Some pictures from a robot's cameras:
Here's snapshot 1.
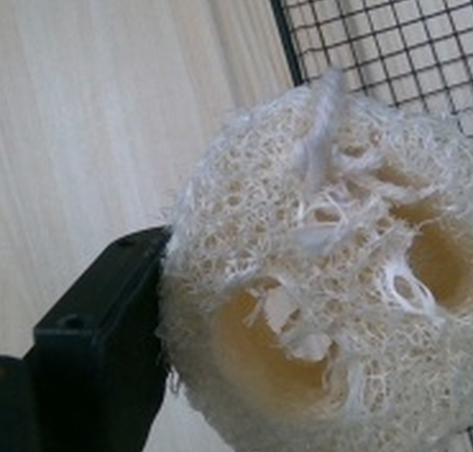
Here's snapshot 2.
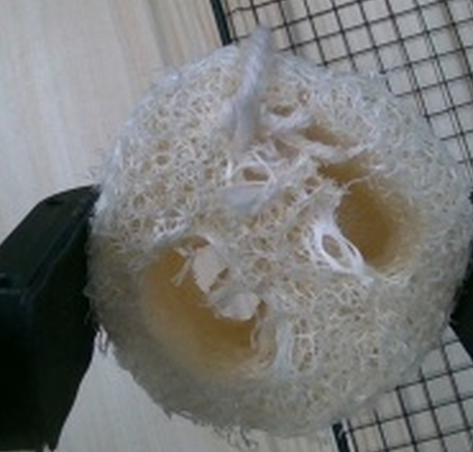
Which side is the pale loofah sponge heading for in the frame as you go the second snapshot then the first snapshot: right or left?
right

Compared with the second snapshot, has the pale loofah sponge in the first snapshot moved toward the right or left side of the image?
right

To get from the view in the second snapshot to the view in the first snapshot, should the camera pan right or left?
left

